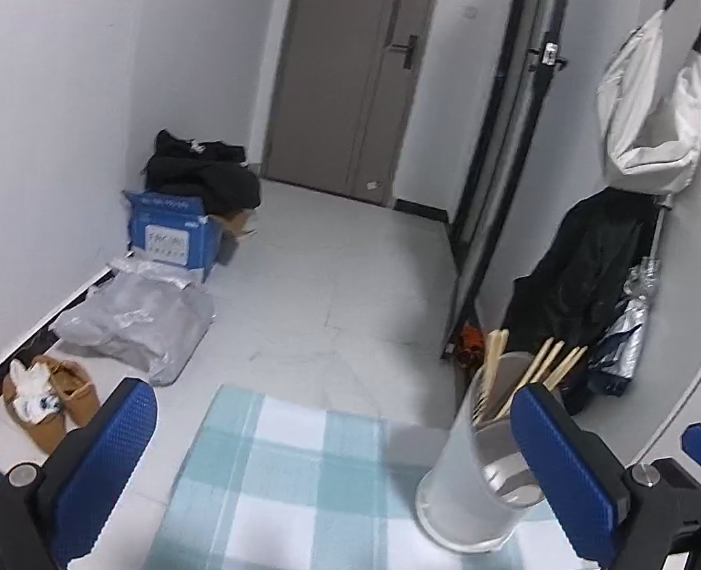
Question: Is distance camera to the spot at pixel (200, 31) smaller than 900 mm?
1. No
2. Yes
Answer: 1

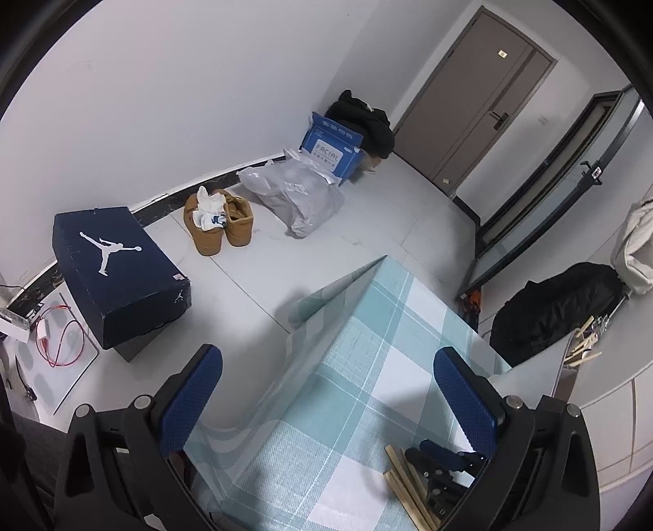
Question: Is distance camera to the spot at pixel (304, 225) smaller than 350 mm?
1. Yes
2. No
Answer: 2

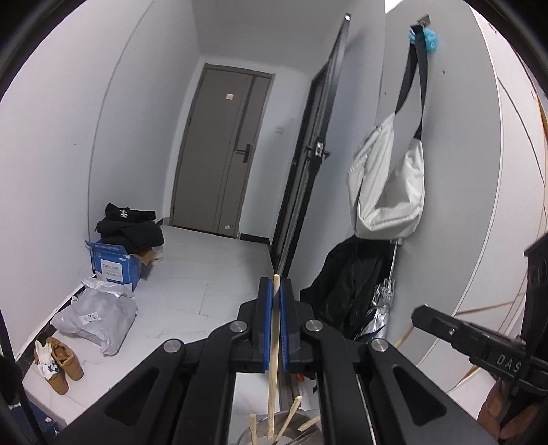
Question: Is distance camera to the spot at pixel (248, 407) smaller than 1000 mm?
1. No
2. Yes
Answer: 2

